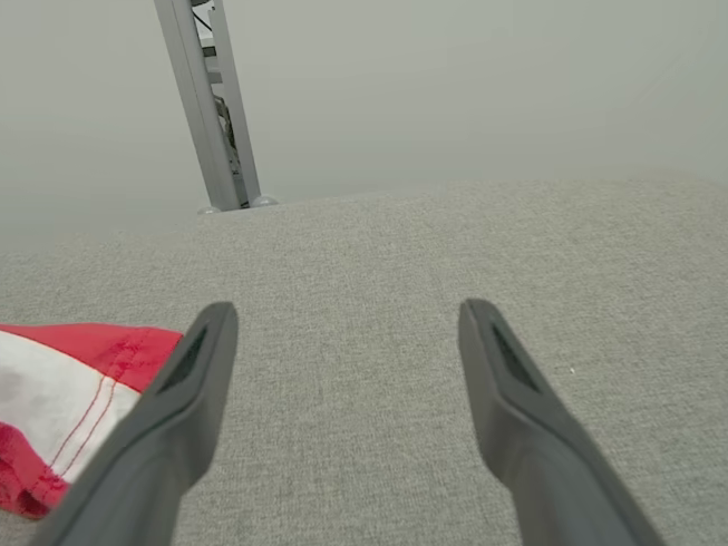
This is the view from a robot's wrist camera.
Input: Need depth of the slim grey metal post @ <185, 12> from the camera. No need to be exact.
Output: 584 mm.
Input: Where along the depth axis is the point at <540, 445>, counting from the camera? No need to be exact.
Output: 76 mm.
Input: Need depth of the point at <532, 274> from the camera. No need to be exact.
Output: 297 mm.
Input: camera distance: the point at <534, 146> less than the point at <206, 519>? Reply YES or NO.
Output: NO.
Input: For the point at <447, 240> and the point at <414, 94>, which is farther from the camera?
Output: The point at <414, 94>.
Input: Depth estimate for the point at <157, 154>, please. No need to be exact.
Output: 659 mm.
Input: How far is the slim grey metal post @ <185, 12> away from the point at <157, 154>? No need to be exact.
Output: 167 mm.
